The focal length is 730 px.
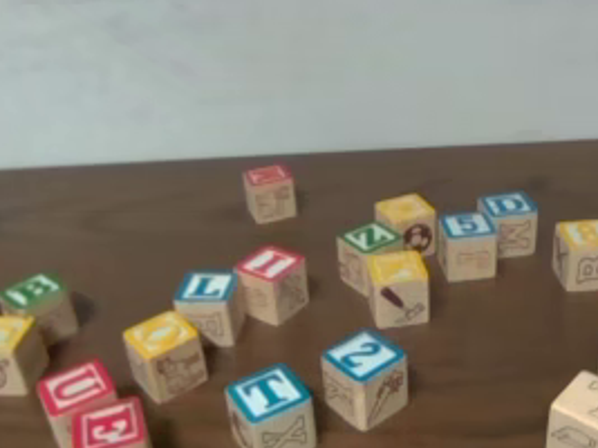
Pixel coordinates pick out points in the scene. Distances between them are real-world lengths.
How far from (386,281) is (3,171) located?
41.6 cm

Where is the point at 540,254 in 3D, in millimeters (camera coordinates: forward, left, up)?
(453, -154, -19)

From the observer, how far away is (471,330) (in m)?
0.393

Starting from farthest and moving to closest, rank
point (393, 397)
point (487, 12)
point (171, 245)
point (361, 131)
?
point (361, 131) → point (487, 12) → point (171, 245) → point (393, 397)

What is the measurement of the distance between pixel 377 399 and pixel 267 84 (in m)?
0.344

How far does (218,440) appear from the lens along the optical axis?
13.40 inches

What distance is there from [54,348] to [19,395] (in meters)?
0.042

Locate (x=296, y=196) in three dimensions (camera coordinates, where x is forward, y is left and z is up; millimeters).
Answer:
(559, 1, 21)

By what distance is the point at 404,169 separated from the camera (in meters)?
0.588

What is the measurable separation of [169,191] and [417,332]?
0.884 feet

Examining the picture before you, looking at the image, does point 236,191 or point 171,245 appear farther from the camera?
point 236,191

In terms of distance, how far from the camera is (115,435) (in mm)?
307

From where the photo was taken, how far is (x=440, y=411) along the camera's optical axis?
34.1 centimetres

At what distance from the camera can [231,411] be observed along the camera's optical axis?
0.320m

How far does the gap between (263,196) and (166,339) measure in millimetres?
179

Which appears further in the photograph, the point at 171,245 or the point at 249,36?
the point at 249,36

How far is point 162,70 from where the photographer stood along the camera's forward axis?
0.608 m

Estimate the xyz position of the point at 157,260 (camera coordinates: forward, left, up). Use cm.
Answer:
(49.3, 9.4, -2.5)

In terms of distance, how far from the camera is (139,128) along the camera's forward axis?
25.01 inches

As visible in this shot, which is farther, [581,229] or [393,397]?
[581,229]

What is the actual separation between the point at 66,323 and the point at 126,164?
0.251 m

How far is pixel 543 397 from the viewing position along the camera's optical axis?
13.43 inches

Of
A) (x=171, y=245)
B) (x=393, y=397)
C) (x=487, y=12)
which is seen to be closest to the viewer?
(x=393, y=397)
